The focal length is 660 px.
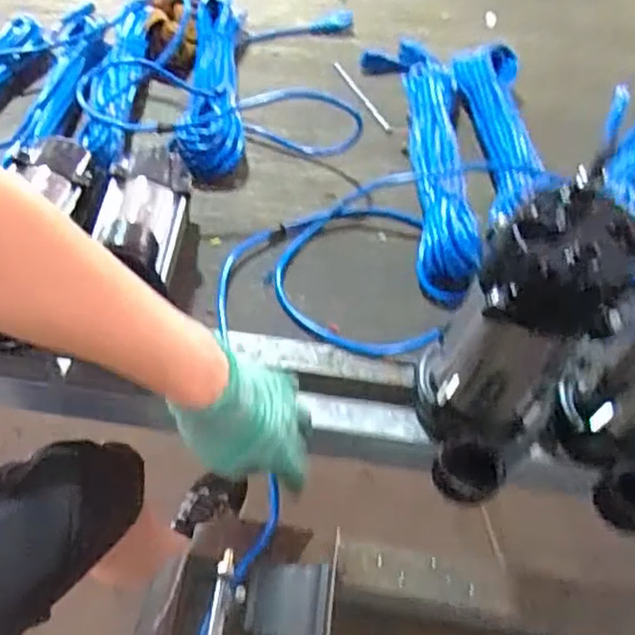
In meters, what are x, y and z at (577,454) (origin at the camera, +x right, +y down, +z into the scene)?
(0.229, 0.127, 0.636)

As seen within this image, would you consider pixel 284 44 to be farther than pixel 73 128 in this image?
Yes

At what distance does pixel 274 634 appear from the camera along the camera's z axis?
1.629ft

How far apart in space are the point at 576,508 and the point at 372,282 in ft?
2.27

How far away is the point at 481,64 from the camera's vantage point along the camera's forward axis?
3.123ft

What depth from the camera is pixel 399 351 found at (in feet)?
2.25

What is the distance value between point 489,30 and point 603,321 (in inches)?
29.57

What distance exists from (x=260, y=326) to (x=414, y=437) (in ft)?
0.63

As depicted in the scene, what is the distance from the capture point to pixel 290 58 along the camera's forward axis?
102.2cm

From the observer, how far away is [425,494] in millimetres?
1252

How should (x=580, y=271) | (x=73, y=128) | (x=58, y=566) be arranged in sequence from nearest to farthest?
1. (x=580, y=271)
2. (x=58, y=566)
3. (x=73, y=128)

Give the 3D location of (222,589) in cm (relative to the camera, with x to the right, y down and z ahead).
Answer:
(-6.9, 19.8, 45.9)

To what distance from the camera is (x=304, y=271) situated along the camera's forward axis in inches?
29.53

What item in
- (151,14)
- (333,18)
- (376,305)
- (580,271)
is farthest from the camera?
(333,18)

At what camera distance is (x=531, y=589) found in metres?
0.58

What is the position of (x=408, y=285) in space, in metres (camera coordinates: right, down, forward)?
(0.094, -0.033, 0.753)

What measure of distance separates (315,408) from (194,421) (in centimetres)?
18.0

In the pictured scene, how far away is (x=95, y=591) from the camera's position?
1.12 metres

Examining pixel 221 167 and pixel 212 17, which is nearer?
pixel 221 167

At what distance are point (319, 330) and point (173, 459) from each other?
69.5cm

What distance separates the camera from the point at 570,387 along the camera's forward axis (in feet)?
2.12

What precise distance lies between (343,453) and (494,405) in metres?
0.15

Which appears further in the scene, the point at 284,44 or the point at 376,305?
the point at 284,44
